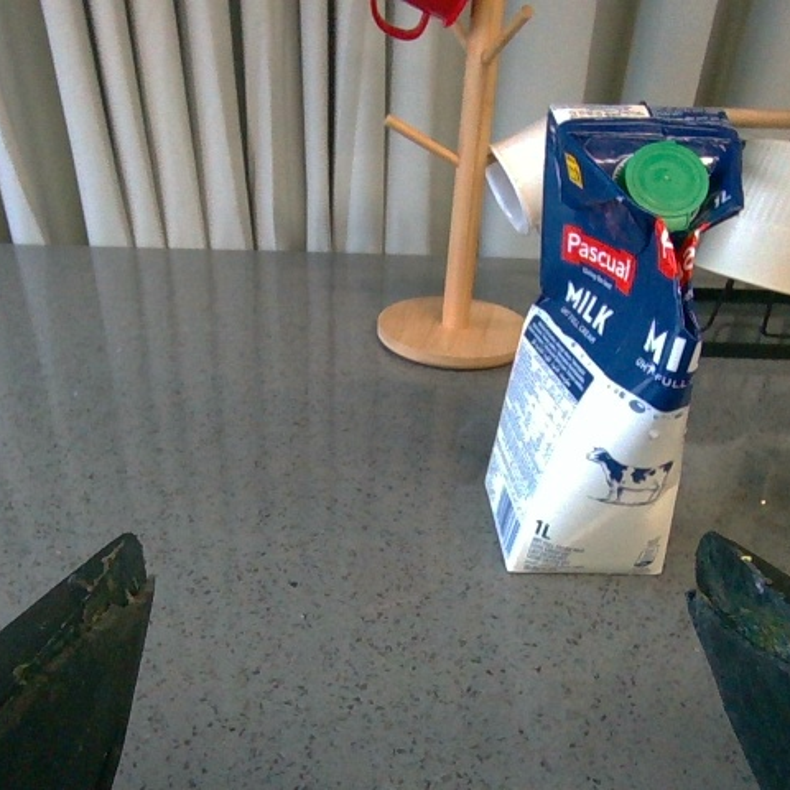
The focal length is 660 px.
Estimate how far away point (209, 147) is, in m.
0.680
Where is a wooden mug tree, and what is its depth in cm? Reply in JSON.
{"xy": [451, 329], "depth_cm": 52.7}
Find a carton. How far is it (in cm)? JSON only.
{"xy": [583, 476], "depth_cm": 26.6}
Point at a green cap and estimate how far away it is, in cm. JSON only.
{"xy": [664, 176], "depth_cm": 23.2}
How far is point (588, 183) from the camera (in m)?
0.242
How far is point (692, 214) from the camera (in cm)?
22.8
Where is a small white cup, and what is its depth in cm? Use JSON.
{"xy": [769, 247], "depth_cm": 46.2}
